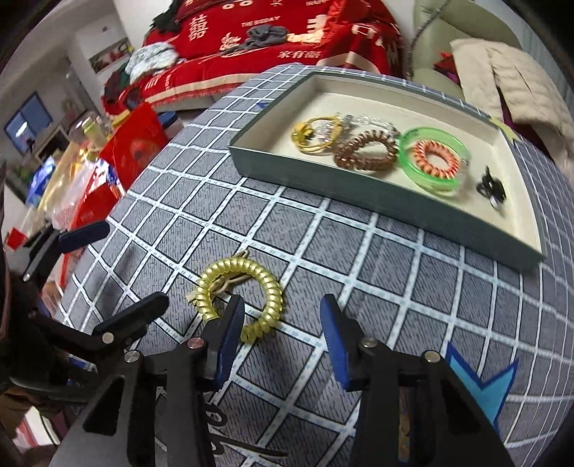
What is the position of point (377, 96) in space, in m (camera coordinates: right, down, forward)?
(0.133, -0.205, 0.232)

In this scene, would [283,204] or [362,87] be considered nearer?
[283,204]

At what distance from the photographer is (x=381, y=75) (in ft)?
0.96

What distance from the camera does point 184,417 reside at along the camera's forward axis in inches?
1.68

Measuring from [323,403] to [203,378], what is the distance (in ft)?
0.25

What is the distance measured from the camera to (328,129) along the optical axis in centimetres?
20.1

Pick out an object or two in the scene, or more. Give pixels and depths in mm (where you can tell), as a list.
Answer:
- brown spiral coil [366,153]: 183 mm
- clear beaded bracelet [365,120]
- shallow grey-green tray [377,196]: 139 mm
- gold spiral coil bracelet [273,298]
- yellow cord bangle [316,138]
- translucent green bangle [434,162]

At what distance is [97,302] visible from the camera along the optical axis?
0.15 m

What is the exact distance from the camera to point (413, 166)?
15.6 cm

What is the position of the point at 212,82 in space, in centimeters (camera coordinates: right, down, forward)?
(-39.6, -93.9, 97.2)

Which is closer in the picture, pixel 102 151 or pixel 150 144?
pixel 102 151

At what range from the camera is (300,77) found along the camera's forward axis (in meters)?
0.32

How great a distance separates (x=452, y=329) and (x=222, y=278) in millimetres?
161

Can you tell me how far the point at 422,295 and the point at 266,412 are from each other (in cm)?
12.1

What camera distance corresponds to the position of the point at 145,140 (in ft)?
1.35

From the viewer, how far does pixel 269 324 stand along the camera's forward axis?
0.405 ft

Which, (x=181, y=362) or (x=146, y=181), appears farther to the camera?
(x=146, y=181)

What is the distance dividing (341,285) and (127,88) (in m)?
2.50
